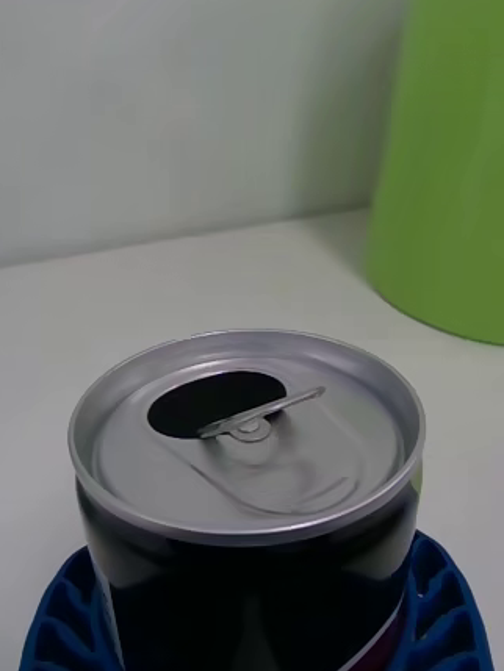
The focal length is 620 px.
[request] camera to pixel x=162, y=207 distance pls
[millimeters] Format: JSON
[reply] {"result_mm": 386}
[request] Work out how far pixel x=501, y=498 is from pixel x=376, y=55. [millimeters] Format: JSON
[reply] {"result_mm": 289}
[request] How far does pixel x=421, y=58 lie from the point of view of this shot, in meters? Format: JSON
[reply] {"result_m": 0.297}
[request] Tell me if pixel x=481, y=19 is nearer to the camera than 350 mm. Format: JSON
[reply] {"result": true}
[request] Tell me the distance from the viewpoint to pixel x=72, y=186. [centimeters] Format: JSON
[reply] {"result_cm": 35.4}
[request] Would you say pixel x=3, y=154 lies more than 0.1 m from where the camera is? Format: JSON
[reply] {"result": true}
